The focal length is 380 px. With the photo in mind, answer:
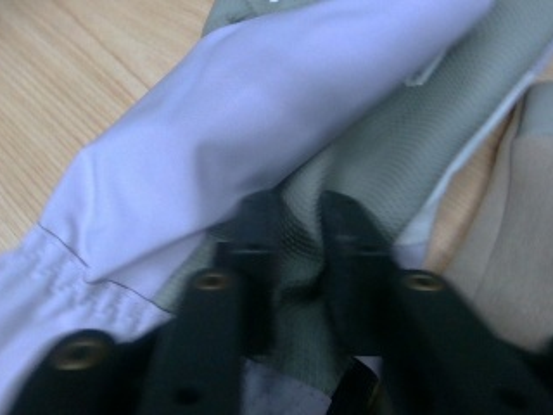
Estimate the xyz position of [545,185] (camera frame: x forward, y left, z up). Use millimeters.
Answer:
(111, -77, 6)

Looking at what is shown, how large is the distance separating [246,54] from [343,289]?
0.193 feet

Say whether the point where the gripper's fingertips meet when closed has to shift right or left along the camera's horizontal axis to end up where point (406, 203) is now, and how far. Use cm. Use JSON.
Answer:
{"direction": "right", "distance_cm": 2.9}

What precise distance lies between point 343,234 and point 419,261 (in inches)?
1.15

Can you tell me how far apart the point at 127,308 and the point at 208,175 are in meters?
0.038

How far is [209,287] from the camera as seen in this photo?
6.8 centimetres

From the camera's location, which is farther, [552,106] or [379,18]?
[552,106]

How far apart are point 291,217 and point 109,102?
0.313ft

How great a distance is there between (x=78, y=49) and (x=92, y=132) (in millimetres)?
44

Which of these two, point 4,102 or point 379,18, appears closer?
point 379,18

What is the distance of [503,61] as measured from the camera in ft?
0.352

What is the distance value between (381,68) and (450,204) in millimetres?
54

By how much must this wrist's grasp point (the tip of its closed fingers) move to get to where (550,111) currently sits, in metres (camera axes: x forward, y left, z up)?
(0.007, -0.081, 0.036)

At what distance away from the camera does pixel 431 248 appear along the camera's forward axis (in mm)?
99

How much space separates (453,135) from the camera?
0.324 ft

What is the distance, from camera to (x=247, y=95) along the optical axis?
86 mm

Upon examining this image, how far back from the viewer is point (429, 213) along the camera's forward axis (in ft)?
0.329

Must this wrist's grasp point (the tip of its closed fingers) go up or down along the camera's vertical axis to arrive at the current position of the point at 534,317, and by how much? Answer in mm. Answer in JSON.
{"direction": "down", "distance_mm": 18}

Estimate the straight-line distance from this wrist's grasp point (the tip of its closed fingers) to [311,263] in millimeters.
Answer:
22

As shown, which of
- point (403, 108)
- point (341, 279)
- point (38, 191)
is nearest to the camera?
point (341, 279)

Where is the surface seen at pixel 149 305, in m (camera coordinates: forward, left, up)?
(0.090, 0.031, -0.024)

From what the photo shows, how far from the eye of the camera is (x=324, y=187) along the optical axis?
0.097m

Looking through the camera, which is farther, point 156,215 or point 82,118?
point 82,118

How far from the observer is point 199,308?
63 millimetres

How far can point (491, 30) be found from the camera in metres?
0.108

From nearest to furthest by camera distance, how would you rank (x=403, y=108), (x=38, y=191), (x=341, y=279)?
(x=341, y=279)
(x=403, y=108)
(x=38, y=191)

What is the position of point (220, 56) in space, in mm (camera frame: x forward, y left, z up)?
(92, 14, 37)
